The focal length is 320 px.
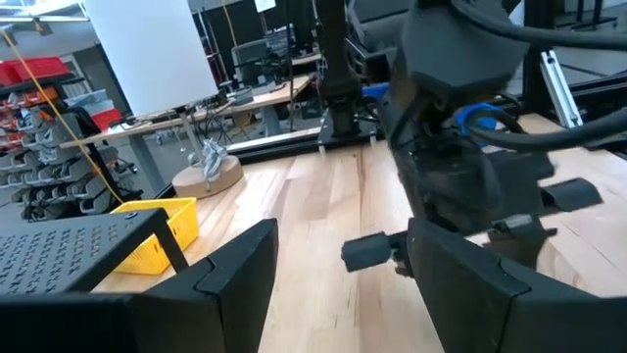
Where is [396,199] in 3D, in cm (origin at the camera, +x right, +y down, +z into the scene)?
(11.0, 2.8, 43.7)

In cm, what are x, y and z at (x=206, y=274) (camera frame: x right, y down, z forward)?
(-2.3, 2.0, 6.7)

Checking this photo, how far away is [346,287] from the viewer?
12.31 inches

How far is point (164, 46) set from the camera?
51.5 centimetres

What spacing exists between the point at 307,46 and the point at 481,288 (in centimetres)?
396.2

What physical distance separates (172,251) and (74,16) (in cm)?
553.3

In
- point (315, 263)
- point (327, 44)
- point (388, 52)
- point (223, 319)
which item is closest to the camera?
point (223, 319)

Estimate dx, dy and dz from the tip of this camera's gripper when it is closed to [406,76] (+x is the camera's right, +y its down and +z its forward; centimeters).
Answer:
(4.1, -7.8, 7.2)

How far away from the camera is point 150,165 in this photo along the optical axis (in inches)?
105.18

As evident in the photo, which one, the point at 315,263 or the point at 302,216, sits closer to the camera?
the point at 315,263

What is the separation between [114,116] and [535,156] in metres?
2.843

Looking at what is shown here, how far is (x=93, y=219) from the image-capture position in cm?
26.3

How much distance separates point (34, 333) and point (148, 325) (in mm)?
11

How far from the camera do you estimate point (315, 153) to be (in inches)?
26.67

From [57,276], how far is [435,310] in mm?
219

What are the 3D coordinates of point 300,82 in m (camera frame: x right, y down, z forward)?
(-0.106, -0.645, 2.125)

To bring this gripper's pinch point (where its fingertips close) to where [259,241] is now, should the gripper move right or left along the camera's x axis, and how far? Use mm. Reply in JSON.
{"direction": "left", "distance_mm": 25}

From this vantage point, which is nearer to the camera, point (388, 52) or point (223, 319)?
point (223, 319)

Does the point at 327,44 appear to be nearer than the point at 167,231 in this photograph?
No

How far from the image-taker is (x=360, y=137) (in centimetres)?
64.6

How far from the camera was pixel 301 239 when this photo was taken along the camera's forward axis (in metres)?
0.405

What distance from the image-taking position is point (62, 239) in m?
0.241

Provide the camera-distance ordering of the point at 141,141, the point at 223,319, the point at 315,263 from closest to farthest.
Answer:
the point at 223,319 < the point at 315,263 < the point at 141,141

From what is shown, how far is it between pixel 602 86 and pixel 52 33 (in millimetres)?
5730

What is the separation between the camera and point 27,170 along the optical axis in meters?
2.501

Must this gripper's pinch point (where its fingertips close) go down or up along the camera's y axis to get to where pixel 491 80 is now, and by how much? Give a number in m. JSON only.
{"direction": "up", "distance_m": 0.068}

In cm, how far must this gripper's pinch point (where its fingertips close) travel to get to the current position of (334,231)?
29.7
